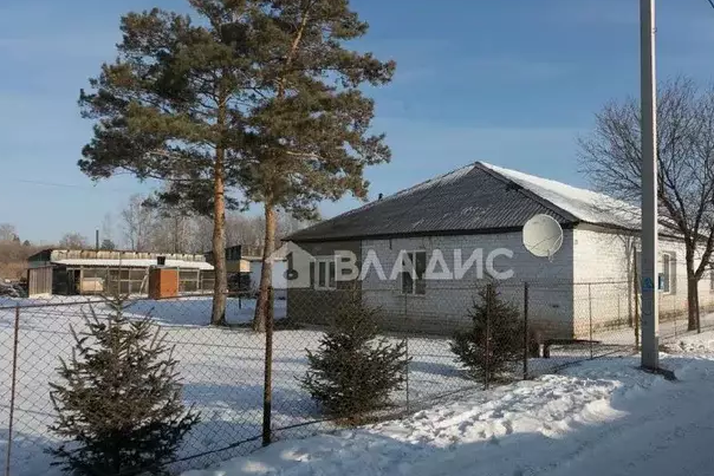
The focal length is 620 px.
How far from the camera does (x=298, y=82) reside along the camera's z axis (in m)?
18.7

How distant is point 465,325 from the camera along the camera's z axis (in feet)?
56.4

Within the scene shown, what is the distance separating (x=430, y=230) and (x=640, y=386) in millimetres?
10373

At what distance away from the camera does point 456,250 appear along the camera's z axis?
59.3 feet

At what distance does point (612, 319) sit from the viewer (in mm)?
17501

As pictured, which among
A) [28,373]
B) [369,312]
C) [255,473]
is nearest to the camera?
[255,473]

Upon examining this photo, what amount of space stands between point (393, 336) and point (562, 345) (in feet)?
16.0

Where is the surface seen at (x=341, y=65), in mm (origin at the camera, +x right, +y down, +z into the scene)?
(-440, -5142, 18835)

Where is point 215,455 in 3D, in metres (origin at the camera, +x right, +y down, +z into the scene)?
(-1.31, 2.04, 5.78)

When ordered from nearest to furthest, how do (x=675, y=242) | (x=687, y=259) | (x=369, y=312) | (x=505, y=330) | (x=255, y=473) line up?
(x=255, y=473), (x=369, y=312), (x=505, y=330), (x=687, y=259), (x=675, y=242)

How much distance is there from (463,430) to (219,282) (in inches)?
626

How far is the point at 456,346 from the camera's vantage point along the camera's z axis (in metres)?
9.70

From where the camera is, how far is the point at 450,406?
734 cm

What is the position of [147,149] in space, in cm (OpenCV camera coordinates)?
(-615, -259, 1878)

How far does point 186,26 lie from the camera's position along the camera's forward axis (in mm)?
18490

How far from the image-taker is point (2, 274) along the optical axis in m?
55.1

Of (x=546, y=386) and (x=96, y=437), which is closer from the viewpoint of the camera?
(x=96, y=437)

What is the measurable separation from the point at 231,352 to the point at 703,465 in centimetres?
1084

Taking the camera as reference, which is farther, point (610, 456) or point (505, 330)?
point (505, 330)

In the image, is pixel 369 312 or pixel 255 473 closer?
pixel 255 473

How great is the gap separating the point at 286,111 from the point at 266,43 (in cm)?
200

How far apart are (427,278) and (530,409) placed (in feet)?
38.3

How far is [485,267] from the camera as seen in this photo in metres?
17.6
